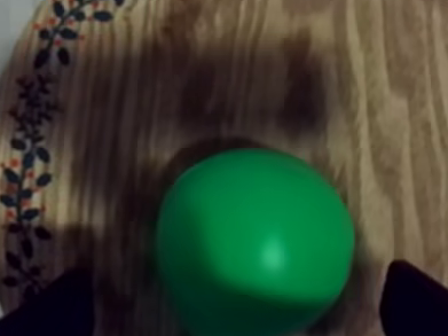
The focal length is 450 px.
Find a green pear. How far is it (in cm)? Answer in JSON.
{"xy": [254, 247], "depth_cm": 13.5}
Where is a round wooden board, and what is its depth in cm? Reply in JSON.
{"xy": [441, 111], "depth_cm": 18.7}
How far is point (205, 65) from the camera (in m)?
0.186
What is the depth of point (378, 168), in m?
0.188
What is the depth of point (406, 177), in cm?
18.8
